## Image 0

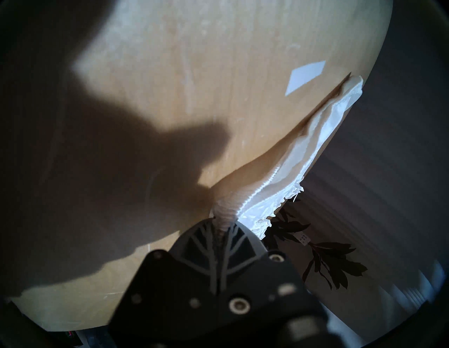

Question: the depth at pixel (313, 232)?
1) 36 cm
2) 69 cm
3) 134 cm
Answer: 3

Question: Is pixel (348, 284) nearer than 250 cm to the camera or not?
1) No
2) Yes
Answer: 2

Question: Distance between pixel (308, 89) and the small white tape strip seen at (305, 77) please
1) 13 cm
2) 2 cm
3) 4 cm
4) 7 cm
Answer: 2

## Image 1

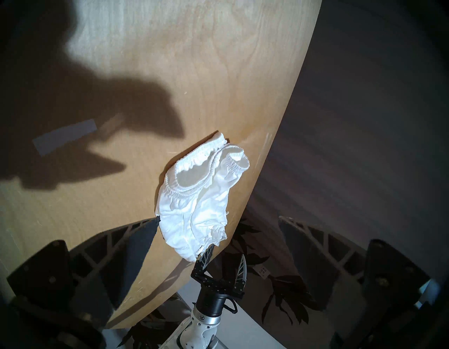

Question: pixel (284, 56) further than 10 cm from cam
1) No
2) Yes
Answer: 2

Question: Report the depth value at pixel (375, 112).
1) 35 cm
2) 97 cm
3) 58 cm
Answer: 3

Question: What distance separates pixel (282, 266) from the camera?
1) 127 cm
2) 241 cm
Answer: 1

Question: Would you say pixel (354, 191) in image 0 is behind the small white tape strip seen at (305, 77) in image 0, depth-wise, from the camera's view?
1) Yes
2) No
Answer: 1

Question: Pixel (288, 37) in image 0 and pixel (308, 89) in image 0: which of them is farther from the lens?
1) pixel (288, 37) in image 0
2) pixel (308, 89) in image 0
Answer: 2

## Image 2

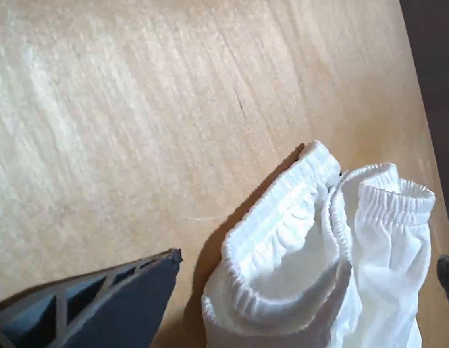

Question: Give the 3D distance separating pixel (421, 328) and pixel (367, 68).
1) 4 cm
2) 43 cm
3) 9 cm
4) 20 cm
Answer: 4

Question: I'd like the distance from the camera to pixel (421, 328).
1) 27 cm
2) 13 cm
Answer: 1

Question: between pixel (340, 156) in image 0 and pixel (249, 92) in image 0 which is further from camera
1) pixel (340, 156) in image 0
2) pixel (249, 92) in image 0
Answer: 1

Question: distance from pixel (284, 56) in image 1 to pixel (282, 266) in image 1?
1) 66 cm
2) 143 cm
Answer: 2

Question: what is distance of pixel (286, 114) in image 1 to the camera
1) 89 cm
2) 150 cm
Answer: 1

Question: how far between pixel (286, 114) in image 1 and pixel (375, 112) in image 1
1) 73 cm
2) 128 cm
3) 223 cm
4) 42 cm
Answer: 4

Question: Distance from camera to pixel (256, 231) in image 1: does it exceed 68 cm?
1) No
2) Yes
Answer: 2

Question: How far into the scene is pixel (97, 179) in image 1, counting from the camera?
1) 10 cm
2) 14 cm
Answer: 2

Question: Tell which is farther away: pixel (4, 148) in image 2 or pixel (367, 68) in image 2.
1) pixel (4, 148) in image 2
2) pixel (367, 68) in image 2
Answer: 2

